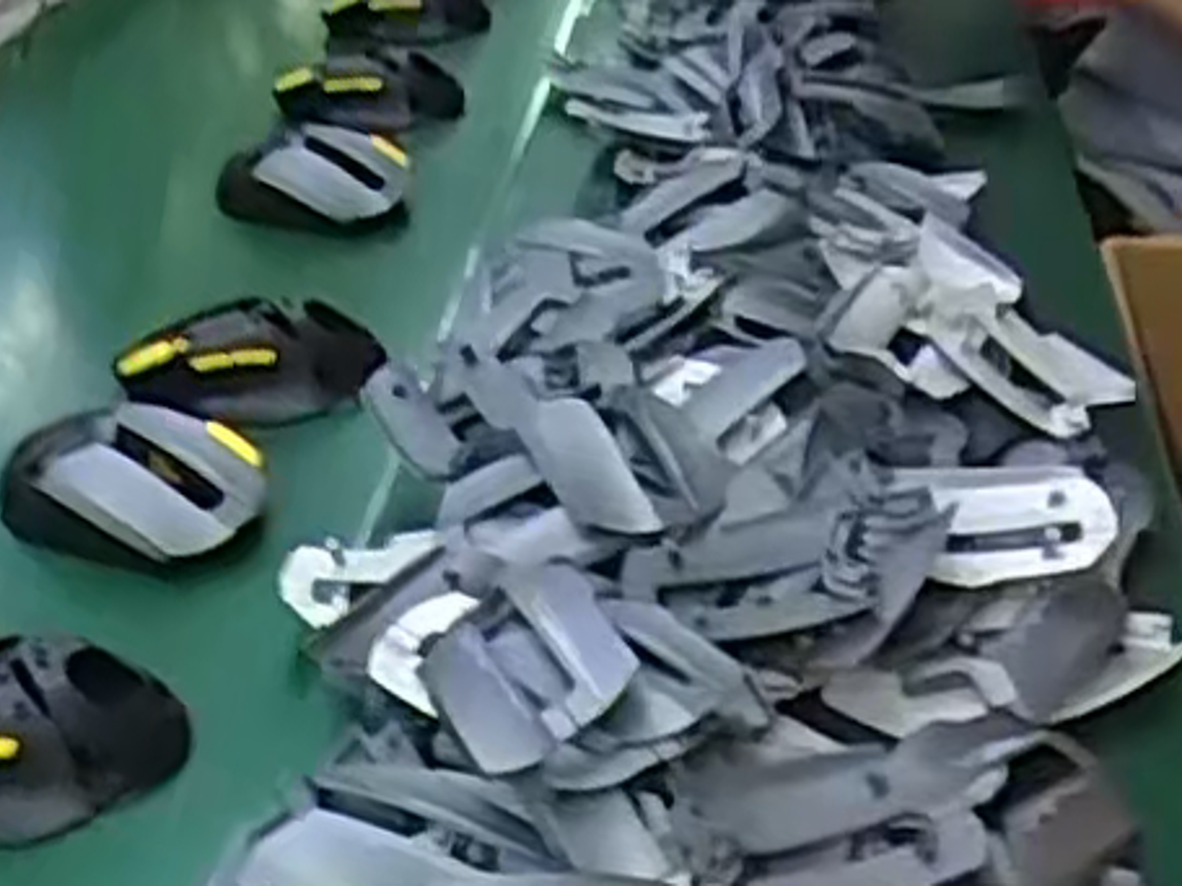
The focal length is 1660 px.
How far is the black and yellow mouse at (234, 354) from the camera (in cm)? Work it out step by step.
Edges: (111, 363), (386, 361)
True size ≈ 12.1 cm
Size in pixels = sqrt((386 - 111)^2 + (363 - 361)^2) = 275 px
Distance from the camera = focal length * true size / size in pixels = 1660 * 12.1 / 275 = 73.0 cm
